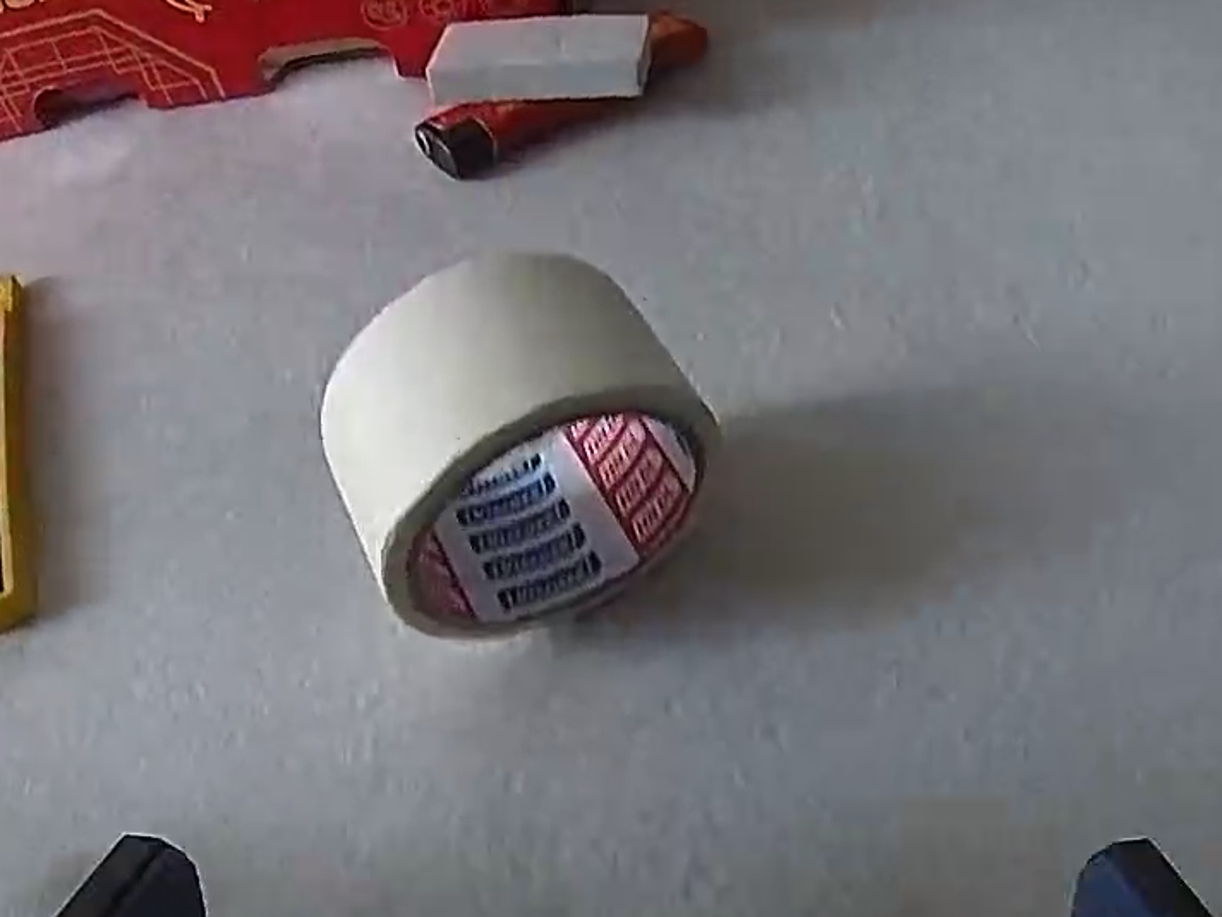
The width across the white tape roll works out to 0.047m.
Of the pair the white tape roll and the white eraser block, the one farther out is the white eraser block.
